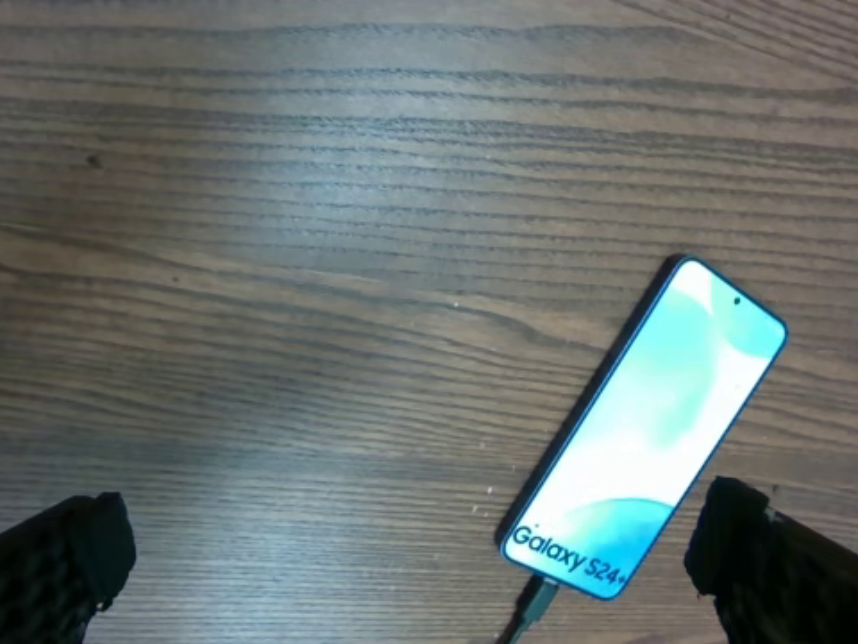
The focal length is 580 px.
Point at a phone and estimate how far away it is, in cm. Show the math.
Pixel: (647, 439)
Edges: (550, 580), (735, 286)
Size in the image = √((735 - 550)² + (580 - 286)²) = 347 px
Physical size ≈ 15.6 cm
Distance = focal length · physical size / size in the image = 580 · 15.6 / 347 = 26.1 cm
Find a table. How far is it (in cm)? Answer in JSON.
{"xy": [176, 213], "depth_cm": 20.0}
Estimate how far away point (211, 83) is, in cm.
19.3
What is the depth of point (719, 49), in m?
0.235
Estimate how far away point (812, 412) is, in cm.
29.6
